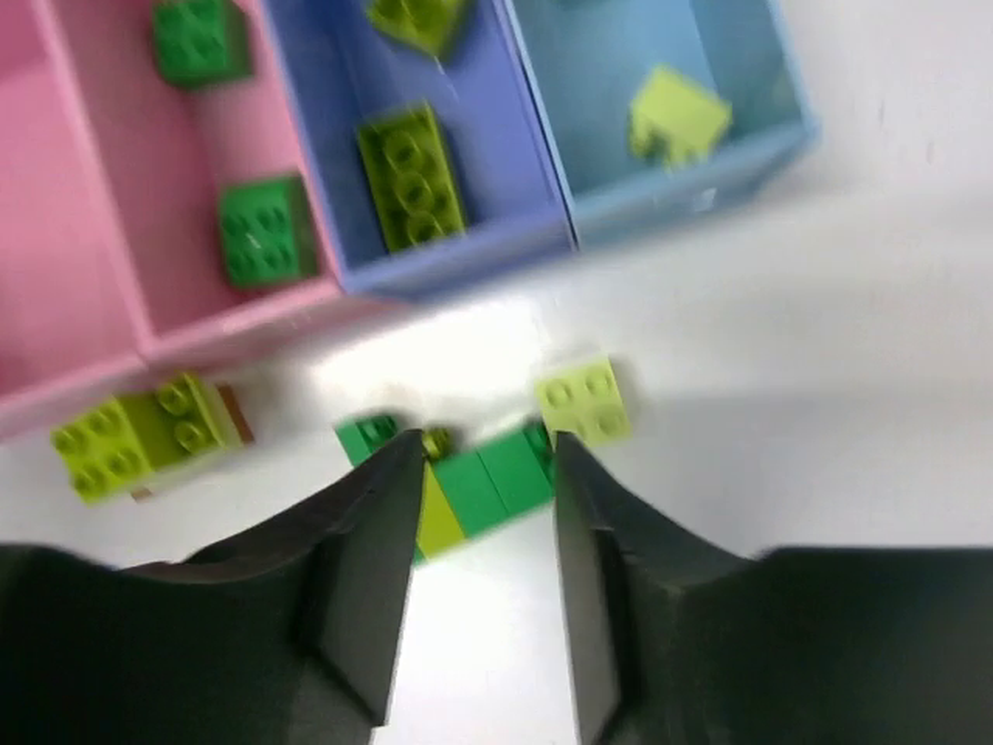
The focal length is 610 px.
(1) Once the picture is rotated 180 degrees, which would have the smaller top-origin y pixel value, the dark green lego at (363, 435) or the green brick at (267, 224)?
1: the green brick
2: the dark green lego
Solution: 2: the dark green lego
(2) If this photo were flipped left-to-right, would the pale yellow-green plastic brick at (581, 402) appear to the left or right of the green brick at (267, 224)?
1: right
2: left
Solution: 2: left
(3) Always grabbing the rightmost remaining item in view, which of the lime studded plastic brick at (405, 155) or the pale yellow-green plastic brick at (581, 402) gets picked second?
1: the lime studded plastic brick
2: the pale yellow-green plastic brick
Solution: 1: the lime studded plastic brick
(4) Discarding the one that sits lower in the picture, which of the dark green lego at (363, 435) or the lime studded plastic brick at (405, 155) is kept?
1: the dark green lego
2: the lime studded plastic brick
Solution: 2: the lime studded plastic brick
